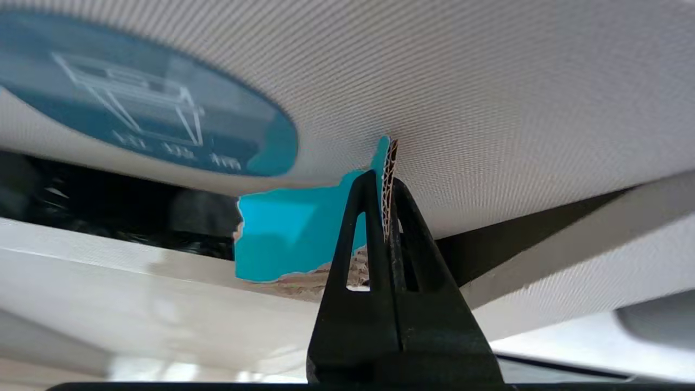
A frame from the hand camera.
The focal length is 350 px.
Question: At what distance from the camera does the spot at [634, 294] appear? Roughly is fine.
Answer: 0.14 m

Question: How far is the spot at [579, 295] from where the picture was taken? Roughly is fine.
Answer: 0.15 m

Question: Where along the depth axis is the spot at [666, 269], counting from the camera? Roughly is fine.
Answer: 0.12 m

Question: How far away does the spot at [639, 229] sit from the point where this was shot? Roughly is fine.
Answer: 0.10 m

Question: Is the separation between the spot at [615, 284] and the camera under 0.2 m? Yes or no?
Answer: Yes

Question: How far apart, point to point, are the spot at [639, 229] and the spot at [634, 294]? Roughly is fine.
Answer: 0.05 m

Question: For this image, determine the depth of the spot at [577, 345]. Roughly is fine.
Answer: 0.36 m

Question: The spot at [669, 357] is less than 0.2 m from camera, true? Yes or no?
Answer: No

